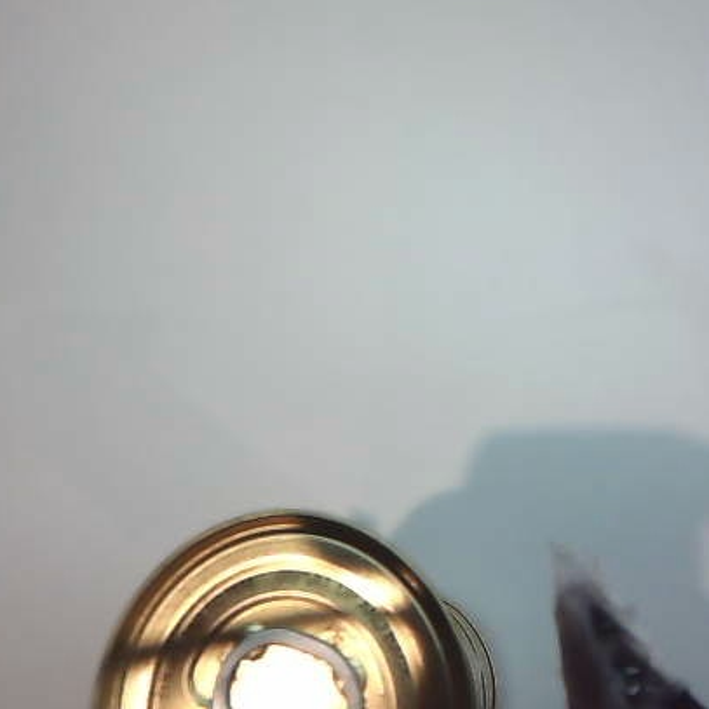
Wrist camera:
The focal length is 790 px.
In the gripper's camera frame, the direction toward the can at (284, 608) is down.
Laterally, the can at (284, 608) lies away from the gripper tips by 3 mm to the right.
